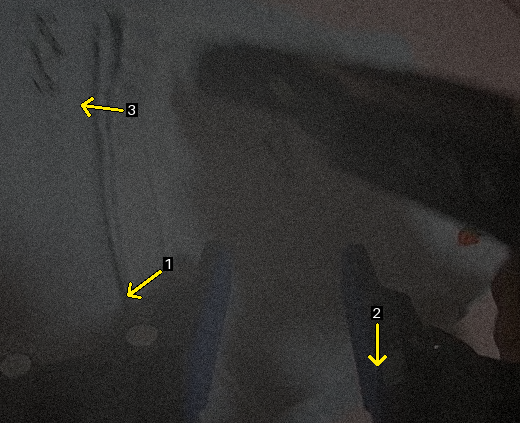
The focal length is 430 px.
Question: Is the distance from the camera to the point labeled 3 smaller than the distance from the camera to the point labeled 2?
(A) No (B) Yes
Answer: A

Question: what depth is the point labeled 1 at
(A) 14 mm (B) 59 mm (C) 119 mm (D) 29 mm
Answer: C

